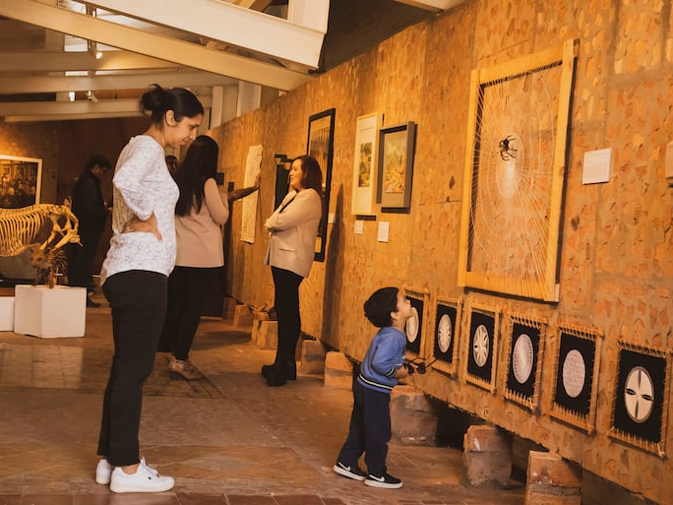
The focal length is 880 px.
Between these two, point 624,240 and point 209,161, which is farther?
point 209,161

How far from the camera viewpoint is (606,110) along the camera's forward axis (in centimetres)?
380

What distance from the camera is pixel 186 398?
5.96 meters

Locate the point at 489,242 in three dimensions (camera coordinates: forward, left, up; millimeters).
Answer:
(4705, -815, 52)

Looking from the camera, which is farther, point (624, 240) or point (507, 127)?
point (507, 127)

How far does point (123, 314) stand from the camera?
374cm

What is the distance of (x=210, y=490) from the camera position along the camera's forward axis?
3881 mm

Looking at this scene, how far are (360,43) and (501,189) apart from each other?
6.24m

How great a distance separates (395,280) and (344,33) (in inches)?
226

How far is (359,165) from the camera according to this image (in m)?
6.88

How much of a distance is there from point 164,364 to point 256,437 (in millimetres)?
2520

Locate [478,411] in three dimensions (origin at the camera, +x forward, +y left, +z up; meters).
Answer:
(4.76, -0.77, -0.86)

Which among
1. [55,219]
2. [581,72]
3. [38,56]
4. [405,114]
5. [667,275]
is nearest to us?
[667,275]

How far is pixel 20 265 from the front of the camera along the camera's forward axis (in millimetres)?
14557

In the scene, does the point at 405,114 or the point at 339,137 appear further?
the point at 339,137

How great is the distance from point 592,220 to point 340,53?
25.4 ft

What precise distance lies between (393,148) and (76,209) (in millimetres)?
6698

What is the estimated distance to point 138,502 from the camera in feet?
12.0

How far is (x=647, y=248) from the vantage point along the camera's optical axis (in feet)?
11.5

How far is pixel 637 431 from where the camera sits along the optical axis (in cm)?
346

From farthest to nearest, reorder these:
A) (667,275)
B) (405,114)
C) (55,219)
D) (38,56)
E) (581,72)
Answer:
(38,56), (55,219), (405,114), (581,72), (667,275)

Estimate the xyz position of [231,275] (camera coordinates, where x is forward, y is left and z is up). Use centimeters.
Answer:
(1235, 146, -32)

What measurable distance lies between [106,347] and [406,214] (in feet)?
11.5
